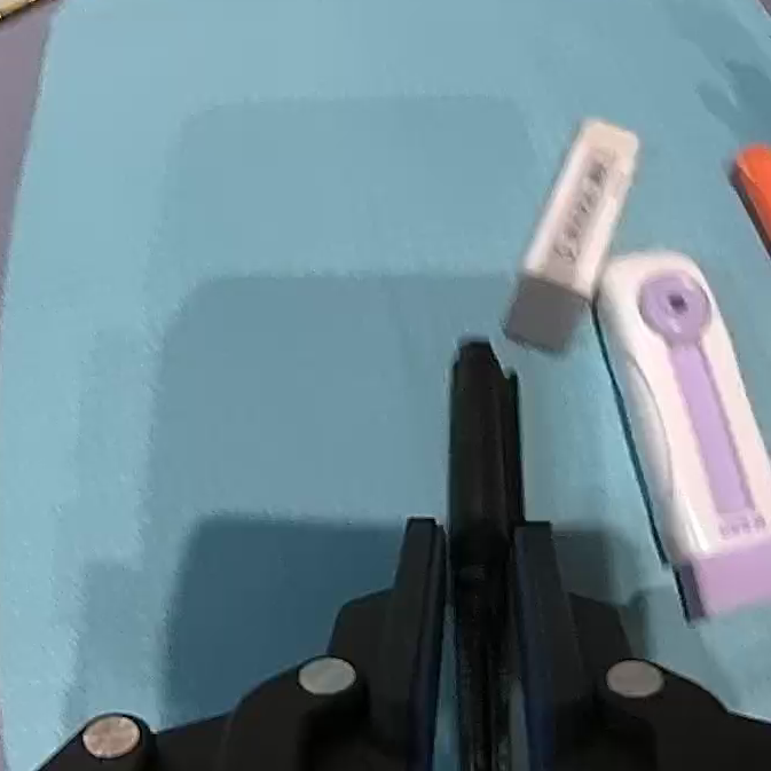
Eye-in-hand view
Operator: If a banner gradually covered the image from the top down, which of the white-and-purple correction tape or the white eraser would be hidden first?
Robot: the white eraser
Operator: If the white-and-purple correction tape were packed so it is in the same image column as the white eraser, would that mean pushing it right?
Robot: no
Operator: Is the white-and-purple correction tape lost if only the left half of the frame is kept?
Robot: yes
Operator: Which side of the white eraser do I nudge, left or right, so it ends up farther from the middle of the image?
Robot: left
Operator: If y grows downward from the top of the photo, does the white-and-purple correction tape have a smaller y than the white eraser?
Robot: no
